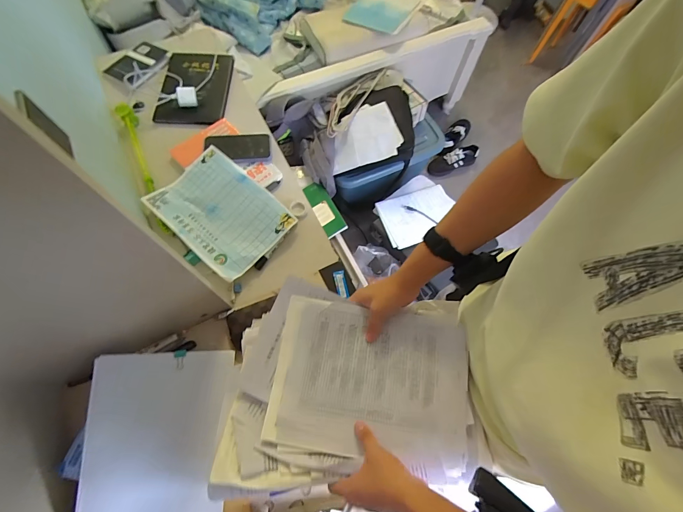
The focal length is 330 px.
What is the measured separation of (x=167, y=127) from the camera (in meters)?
0.844

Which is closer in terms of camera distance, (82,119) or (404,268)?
(404,268)

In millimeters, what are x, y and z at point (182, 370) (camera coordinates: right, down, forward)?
(-286, 206, 587)

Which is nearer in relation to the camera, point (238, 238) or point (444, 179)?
point (238, 238)

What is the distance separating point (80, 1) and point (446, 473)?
158.2 centimetres

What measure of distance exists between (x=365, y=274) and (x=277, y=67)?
895 mm

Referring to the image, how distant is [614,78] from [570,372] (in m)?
0.250

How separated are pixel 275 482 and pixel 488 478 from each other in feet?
0.889

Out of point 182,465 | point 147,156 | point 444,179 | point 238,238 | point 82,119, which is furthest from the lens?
point 444,179

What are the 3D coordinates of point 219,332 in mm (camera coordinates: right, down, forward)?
(-246, 155, 657)

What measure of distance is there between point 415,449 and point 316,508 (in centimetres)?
21.8

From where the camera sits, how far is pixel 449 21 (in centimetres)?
145.4

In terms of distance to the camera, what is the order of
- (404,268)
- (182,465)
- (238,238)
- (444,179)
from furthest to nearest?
(444,179) → (238,238) → (182,465) → (404,268)

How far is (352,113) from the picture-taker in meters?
1.271

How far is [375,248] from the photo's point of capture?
135.1 centimetres

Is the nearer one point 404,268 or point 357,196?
point 404,268

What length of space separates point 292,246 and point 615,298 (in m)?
0.583

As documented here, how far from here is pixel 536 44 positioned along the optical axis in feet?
6.826

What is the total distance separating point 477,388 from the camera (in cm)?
49.2

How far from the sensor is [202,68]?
86.7 centimetres

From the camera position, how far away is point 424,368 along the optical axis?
51.4cm

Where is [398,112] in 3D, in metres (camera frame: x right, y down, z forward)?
(0.222, -0.563, 1.281)

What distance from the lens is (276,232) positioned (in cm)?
72.4
